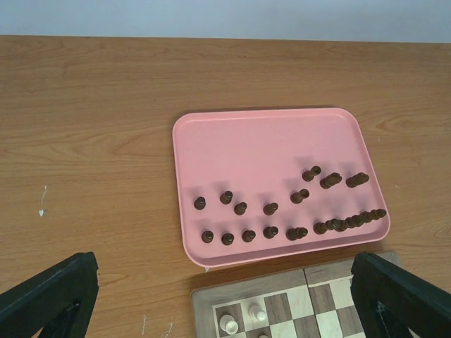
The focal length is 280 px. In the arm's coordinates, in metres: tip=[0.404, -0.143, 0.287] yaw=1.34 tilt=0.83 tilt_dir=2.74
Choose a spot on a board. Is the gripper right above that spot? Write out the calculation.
Board: at (306, 302)
Where the gripper would land: (186, 277)
Offset right in the image: about 0.146 m
Offset up in the image: about -0.029 m
Image right, in the arm's axes = (cos(yaw), sin(yaw)) = (cos(1.34), sin(1.34)) = (0.229, 0.973)
Image up, in the arm's axes = (-sin(yaw), cos(yaw)) = (-0.973, 0.229)
Move = offset right * image right + offset up * image up = 0.146 * (0.229, 0.973) + (-0.029) * (-0.973, 0.229) = (0.062, 0.135) m
Goal = tip + move = (0.404, -0.143) + (0.062, 0.135) = (0.466, -0.008) m
Length of the move = sqrt(0.062^2 + 0.135^2) = 0.149 m
Lined up (within 0.02 m)? 0.149 >= 0.02, so no
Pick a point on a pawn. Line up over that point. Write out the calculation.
Pawn: at (297, 197)
Where the gripper would land: (186, 277)
Offset right in the image: about 0.149 m
Offset up in the image: about 0.105 m
Image right, in the arm's axes = (cos(yaw), sin(yaw)) = (cos(1.34), sin(1.34)) = (0.229, 0.973)
Image up, in the arm's axes = (-sin(yaw), cos(yaw)) = (-0.973, 0.229)
Move = offset right * image right + offset up * image up = 0.149 * (0.229, 0.973) + 0.105 * (-0.973, 0.229) = (-0.068, 0.169) m
Goal = tip + move = (0.404, -0.143) + (-0.068, 0.169) = (0.336, 0.026) m
Length of the move = sqrt((-0.068)^2 + 0.169^2) = 0.182 m
Lined up before moving (within 0.02 m)? 0.182 >= 0.02, so no
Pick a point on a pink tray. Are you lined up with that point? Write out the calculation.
Pink tray: at (254, 154)
Where the gripper would land: (186, 277)
Offset right in the image: about 0.094 m
Offset up in the image: about 0.173 m
Image right, in the arm's axes = (cos(yaw), sin(yaw)) = (cos(1.34), sin(1.34)) = (0.229, 0.973)
Image up, in the arm's axes = (-sin(yaw), cos(yaw)) = (-0.973, 0.229)
Move = offset right * image right + offset up * image up = 0.094 * (0.229, 0.973) + 0.173 * (-0.973, 0.229) = (-0.147, 0.131) m
Goal = tip + move = (0.404, -0.143) + (-0.147, 0.131) = (0.257, -0.012) m
Length of the move = sqrt((-0.147)^2 + 0.131^2) = 0.197 m
Lined up (within 0.02 m)? 0.197 >= 0.02, so no
